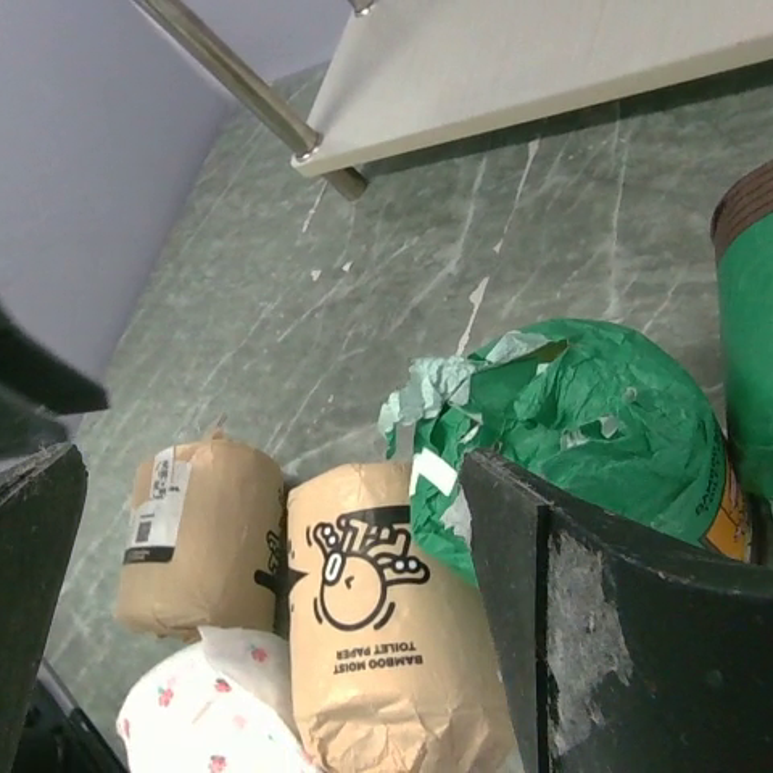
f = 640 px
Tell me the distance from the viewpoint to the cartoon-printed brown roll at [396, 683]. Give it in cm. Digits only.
26.1
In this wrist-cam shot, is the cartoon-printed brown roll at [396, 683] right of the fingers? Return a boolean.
true
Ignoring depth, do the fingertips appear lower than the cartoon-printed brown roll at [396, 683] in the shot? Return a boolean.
false
